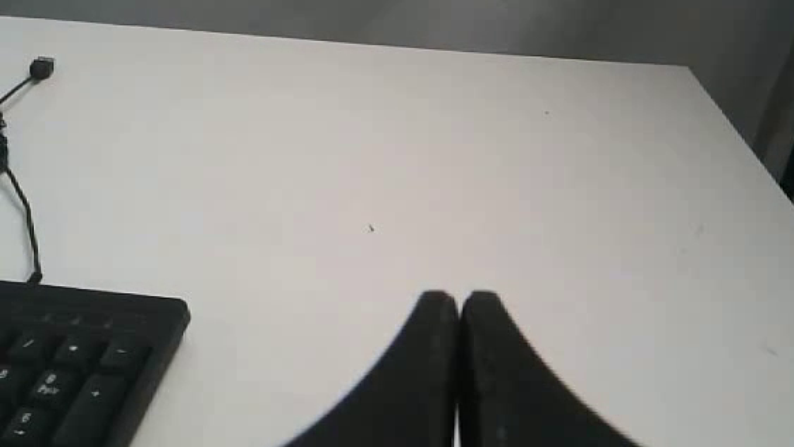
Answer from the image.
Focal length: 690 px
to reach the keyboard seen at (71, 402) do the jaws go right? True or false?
false
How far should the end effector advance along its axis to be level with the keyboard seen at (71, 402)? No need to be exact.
14 cm
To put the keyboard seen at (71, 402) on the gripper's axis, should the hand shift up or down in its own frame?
down
